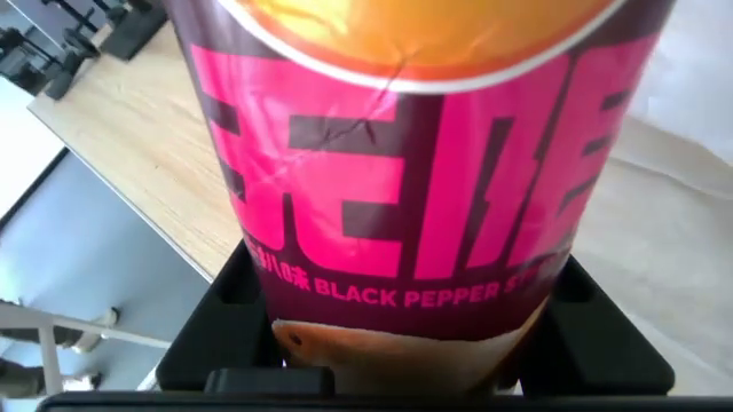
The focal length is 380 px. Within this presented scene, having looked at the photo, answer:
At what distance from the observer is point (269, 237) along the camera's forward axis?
0.062 m

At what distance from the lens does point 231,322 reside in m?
0.077

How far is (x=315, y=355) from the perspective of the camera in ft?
0.241

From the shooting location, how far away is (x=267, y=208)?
0.191ft

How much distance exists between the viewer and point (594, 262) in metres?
0.186

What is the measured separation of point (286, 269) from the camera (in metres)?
0.063

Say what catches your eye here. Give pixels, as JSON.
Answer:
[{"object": "chip can", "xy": [414, 172]}]
